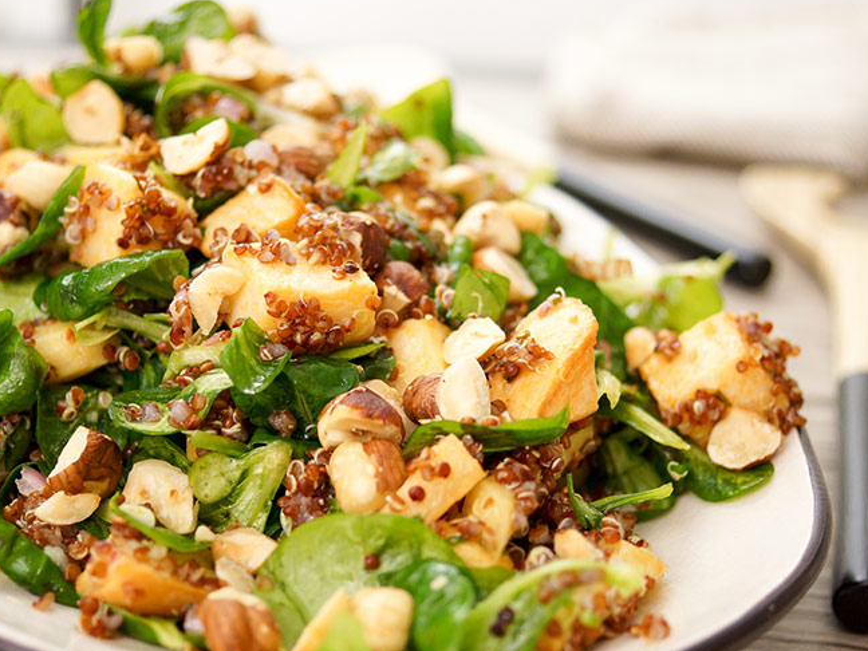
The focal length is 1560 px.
When the roasted rutabaga cube at pixel (300, 300) and the dark serving spoon handle at pixel (863, 507) are compared by camera distance, the farther is the dark serving spoon handle.
The overall length of the roasted rutabaga cube at pixel (300, 300) works out to 2.9 cm.
distance from the roasted rutabaga cube at pixel (300, 300) to the hazelnut at pixel (359, 418) is roughly 2.6 cm
In real life, the hazelnut at pixel (359, 418) is about 1.4 cm long.
